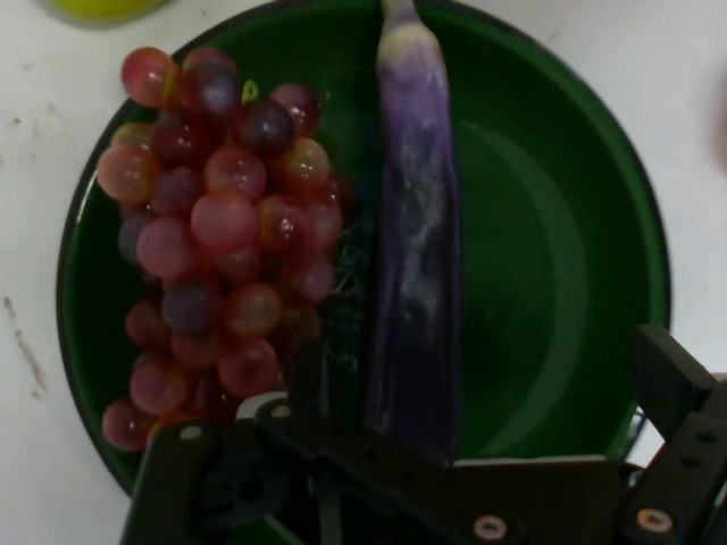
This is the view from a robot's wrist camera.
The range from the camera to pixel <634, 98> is 27cm.
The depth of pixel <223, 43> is 26cm.
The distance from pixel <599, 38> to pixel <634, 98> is 3cm.
